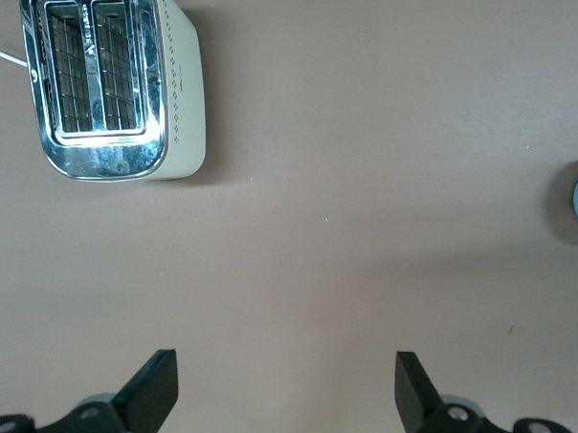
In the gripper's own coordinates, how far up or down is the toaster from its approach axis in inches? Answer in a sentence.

Seen from the wrist camera, the toaster sits off the gripper axis vertically, at 9.4 inches up.

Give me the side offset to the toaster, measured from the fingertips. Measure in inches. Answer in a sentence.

The side offset from the fingertips to the toaster works out to 8.8 inches to the left.

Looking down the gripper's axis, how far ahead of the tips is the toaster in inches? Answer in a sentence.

Ignoring sideways offset, the toaster is ahead of the fingertips along the approach axis by 11.9 inches.

